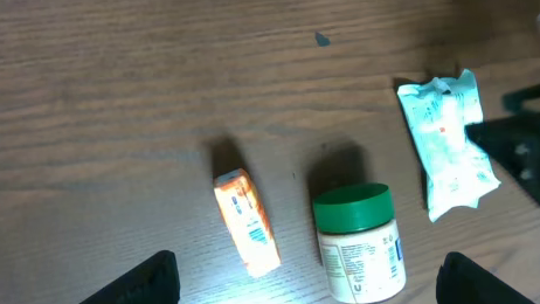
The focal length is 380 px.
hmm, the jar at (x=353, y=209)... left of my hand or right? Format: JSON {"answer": "right"}
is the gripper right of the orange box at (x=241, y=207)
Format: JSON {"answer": true}
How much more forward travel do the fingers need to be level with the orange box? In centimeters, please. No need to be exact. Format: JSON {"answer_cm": 15}
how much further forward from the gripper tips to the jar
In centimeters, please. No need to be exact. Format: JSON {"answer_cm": 17}
